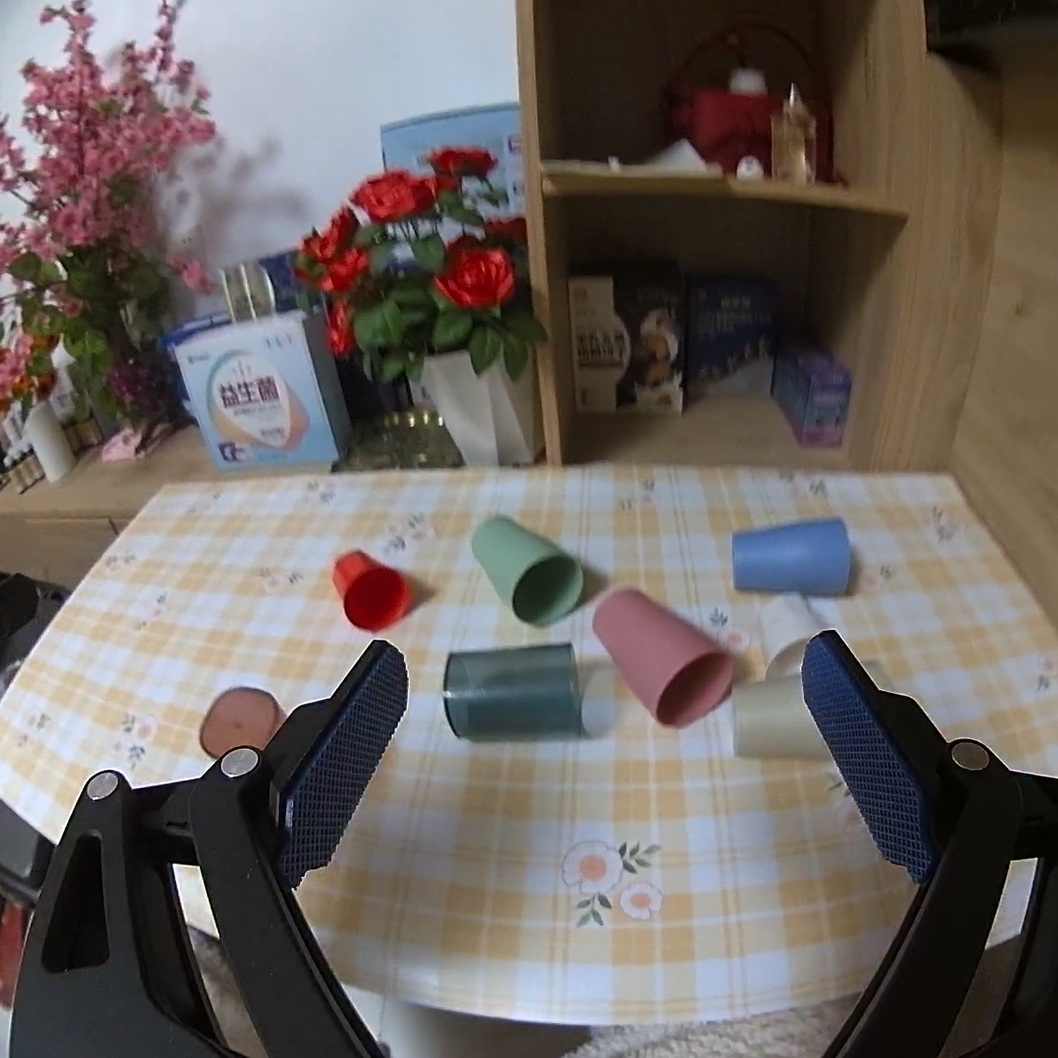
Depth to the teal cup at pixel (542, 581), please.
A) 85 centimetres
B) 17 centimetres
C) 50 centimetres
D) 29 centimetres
C
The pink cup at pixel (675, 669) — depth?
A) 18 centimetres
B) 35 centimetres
B
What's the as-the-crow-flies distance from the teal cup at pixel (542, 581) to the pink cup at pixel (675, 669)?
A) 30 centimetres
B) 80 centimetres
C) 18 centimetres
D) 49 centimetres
C
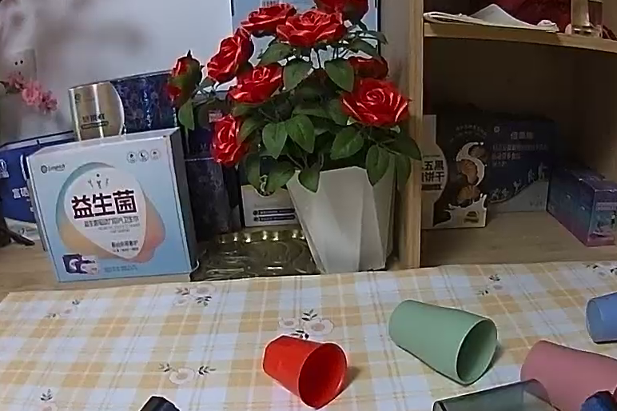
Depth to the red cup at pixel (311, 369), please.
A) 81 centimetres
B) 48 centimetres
B
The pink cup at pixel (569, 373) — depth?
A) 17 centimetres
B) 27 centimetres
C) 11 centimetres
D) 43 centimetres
D
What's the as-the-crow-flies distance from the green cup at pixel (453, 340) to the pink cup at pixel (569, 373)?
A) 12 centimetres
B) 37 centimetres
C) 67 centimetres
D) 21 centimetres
A
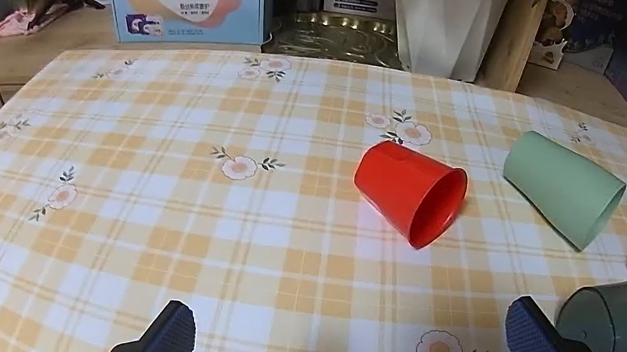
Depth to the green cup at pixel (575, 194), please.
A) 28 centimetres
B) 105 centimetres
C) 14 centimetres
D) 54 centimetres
A
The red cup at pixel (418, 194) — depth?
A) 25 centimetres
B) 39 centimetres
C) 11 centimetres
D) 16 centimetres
A
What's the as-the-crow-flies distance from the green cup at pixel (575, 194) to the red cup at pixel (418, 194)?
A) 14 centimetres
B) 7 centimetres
A
